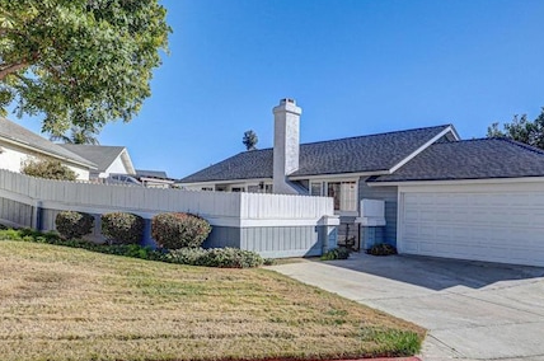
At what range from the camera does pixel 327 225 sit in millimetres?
13775

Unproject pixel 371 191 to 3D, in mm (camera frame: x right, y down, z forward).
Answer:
(4213, 469, 16922)

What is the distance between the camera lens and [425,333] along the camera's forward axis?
547 cm

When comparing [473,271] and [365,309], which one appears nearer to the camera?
[365,309]

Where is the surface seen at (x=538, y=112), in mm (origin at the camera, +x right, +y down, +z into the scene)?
(18917, -4859, 27572)

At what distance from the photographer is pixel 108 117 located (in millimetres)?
12034

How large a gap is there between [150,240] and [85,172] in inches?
645

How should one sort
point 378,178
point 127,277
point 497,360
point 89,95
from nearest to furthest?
point 497,360
point 127,277
point 89,95
point 378,178

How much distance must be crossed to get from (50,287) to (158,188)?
5829 mm

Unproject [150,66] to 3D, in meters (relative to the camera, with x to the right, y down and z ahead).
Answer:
(-3.06, -2.89, 11.43)

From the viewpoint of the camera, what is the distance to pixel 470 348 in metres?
5.04

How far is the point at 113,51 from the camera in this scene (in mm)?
8941

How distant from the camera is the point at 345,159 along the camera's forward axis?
63.6 feet

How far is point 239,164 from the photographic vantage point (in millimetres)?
25124

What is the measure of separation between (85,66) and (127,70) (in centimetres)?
84

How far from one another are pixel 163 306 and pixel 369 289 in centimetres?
448

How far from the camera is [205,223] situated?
38.3 feet

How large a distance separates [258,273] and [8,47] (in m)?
8.45

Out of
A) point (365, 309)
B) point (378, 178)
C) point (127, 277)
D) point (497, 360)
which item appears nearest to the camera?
point (497, 360)

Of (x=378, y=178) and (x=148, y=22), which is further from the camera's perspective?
(x=378, y=178)

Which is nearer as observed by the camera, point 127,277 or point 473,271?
point 127,277

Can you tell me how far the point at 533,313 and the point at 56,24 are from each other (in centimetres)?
1029

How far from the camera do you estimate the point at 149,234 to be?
12700mm
